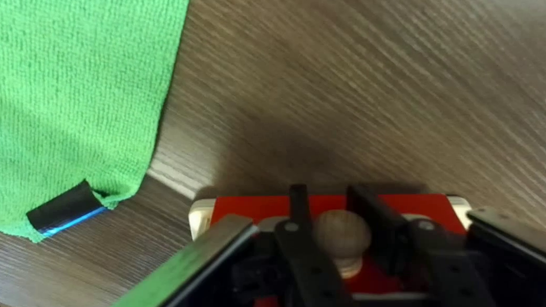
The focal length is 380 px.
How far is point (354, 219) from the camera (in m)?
0.161
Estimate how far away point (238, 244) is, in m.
0.120
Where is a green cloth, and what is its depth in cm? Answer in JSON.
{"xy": [55, 48], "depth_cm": 17.4}
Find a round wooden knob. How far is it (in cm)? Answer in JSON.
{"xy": [342, 234], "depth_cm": 15.6}
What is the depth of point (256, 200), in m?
0.196
